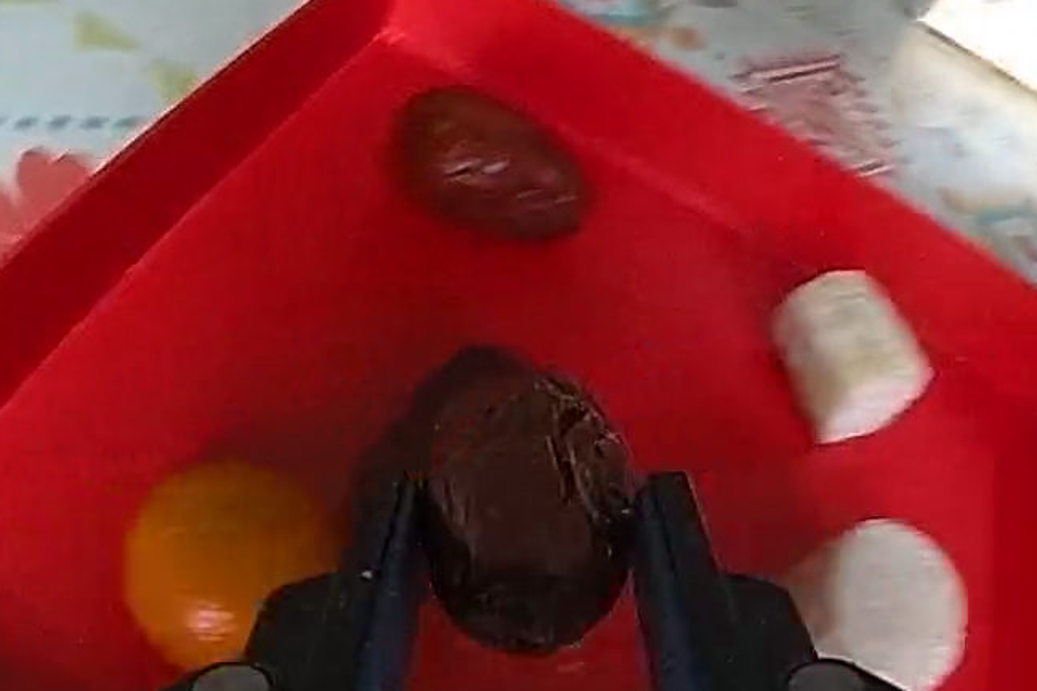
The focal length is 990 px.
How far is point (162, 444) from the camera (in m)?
0.164
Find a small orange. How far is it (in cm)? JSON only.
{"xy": [215, 539], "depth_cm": 13.0}
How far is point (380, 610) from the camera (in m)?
0.093
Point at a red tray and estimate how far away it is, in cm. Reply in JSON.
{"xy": [242, 286], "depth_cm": 19.4}
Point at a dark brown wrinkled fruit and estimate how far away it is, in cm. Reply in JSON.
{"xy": [473, 156], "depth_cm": 21.2}
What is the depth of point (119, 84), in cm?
22.5
